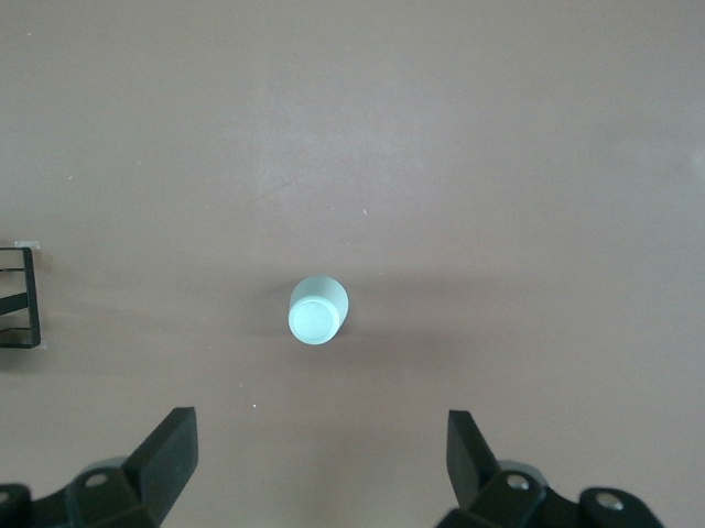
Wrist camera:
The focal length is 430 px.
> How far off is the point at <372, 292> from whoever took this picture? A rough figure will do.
approximately 55 centimetres
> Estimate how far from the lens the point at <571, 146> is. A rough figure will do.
approximately 53 centimetres
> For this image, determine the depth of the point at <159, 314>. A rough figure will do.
approximately 56 centimetres
